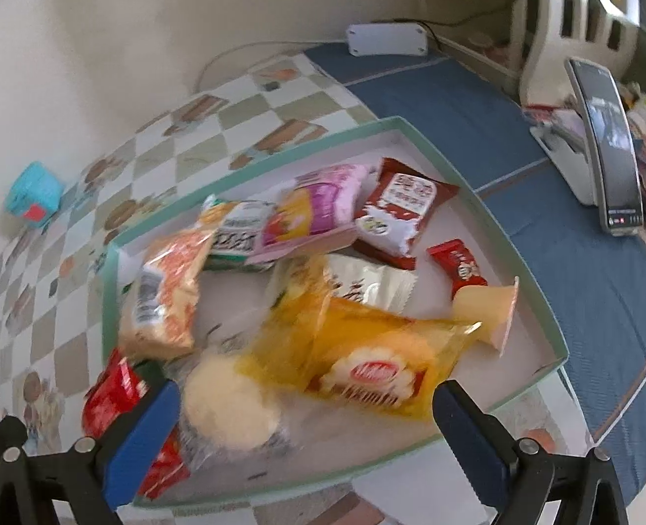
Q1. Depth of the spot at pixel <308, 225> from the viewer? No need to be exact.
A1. Roughly 17 cm

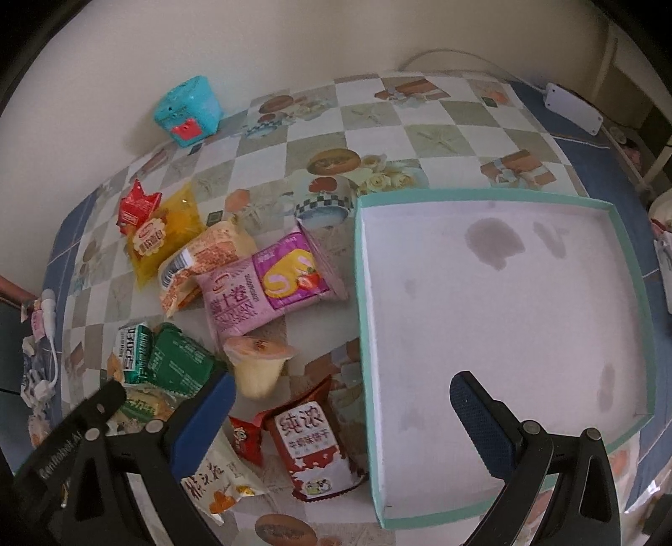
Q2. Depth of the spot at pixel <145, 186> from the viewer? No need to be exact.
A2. Roughly 29 cm

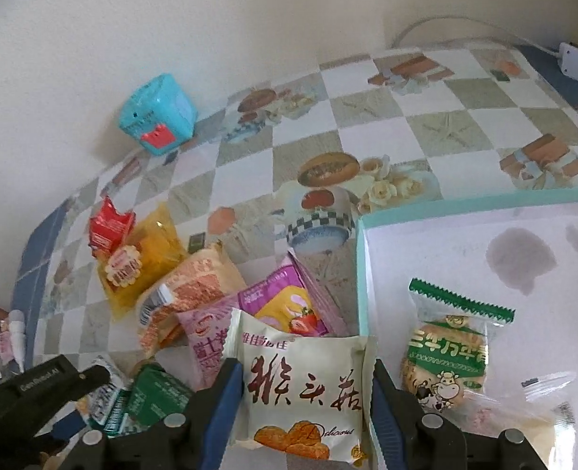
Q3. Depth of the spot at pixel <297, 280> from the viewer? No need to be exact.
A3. Roughly 17 cm

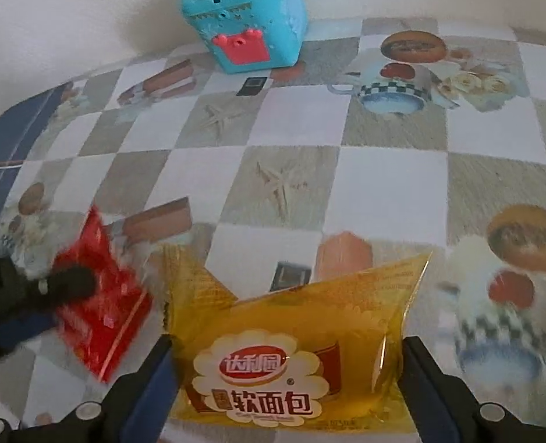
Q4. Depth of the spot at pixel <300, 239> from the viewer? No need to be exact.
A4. Roughly 20 cm

